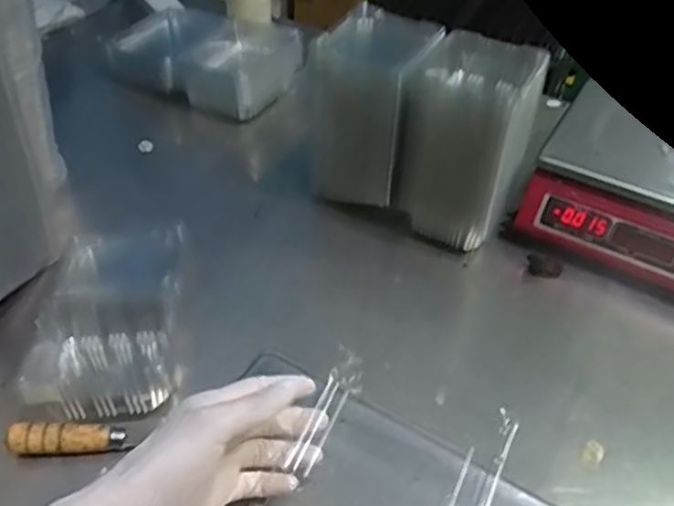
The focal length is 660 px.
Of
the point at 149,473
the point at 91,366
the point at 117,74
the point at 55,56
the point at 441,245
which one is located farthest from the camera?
the point at 55,56

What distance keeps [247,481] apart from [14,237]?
0.375 meters

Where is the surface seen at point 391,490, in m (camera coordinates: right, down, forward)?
(0.037, 0.161, 0.444)

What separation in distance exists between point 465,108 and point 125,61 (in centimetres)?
58.9

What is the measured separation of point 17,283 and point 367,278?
1.222ft

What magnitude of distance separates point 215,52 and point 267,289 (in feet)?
1.607

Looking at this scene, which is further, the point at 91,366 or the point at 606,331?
the point at 606,331

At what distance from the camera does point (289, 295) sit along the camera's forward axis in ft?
2.350

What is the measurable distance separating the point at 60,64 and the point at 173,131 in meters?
0.411

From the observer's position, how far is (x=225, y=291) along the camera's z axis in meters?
0.698

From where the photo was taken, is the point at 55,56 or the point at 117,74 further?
the point at 55,56

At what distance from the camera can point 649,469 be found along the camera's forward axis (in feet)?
1.912

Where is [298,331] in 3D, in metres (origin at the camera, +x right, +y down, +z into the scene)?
(-0.041, 0.082, 0.689)

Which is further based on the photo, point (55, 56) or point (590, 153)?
point (55, 56)

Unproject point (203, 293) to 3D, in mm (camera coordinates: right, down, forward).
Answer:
(-140, 43, 686)

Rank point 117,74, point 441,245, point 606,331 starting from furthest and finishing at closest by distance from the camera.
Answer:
point 117,74
point 441,245
point 606,331

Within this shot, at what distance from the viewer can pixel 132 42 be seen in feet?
3.386

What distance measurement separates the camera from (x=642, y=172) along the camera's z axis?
72.2 cm

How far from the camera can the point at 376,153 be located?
75.2 centimetres

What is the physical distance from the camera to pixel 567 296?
2.432ft

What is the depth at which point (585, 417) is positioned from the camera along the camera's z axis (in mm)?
613

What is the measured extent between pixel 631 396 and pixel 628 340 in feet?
0.247

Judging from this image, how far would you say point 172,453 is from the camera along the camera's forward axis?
344 mm
